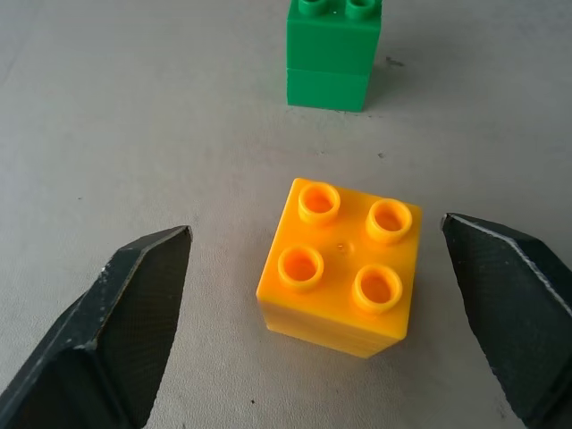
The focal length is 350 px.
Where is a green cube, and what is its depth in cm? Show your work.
Position in the image: (332, 53)
Edge pixels: (287, 37), (377, 37)
Size in pixels = 377 - 287 = 90 px
Physical size ~ 3.2 cm
Depth = focal length * physical size / size in pixels = 350 * 3.2 / 90 = 12.4 cm
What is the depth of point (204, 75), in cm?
16.2
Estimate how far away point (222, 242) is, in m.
0.125
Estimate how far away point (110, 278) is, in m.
0.066
